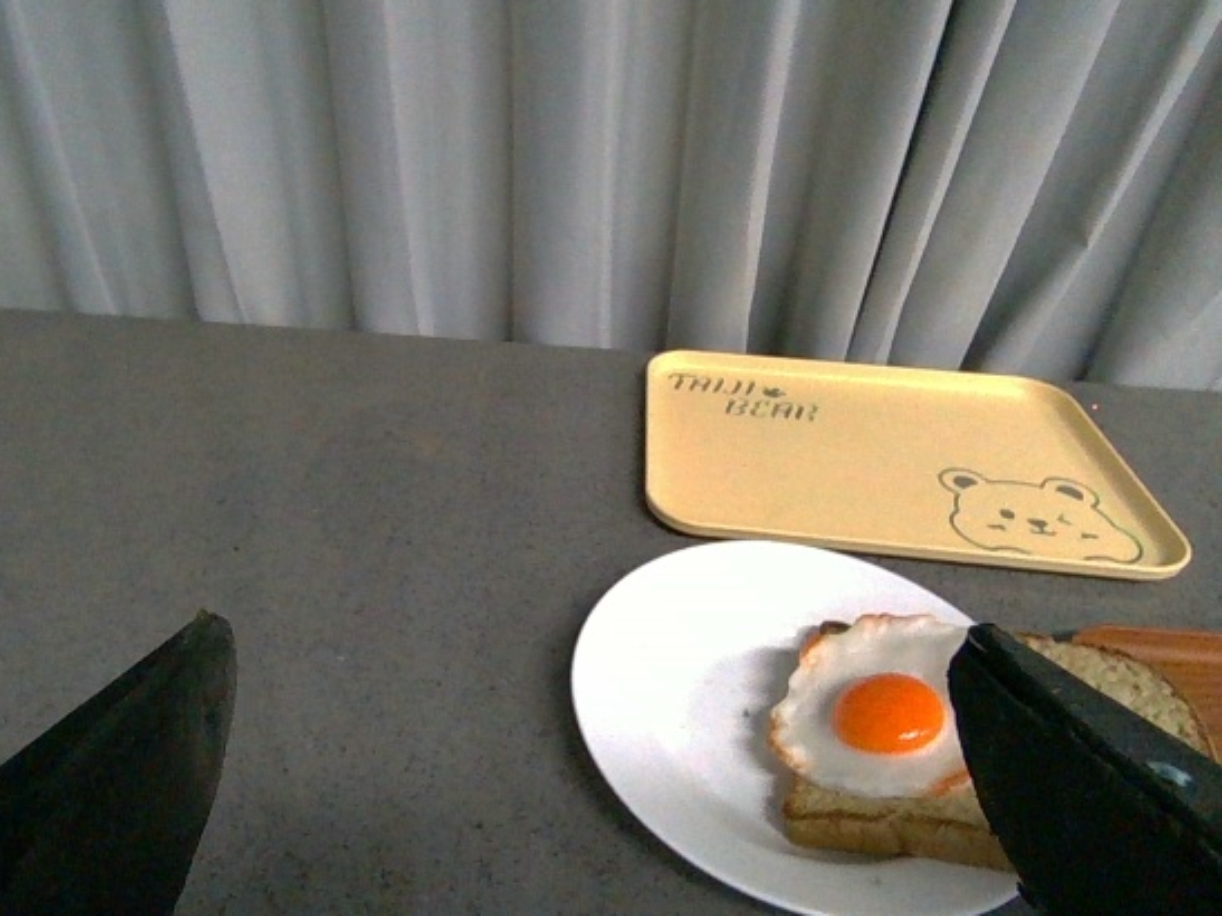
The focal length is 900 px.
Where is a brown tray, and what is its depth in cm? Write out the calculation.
Position in the image: (917, 463)
Edge pixels: (646, 435), (1141, 484)
Size in pixels = √((1141 - 646)² + (484 - 435)²) = 497 px
Physical size ≈ 31.0 cm
Depth = focal length × physical size / size in pixels = 900 × 31.0 / 497 = 56.1 cm
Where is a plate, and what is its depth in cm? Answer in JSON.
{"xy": [682, 660], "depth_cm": 42.1}
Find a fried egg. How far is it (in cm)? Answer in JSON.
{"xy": [861, 724], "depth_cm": 35.3}
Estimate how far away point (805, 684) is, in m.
0.39
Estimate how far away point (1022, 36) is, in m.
0.55
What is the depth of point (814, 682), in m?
0.39
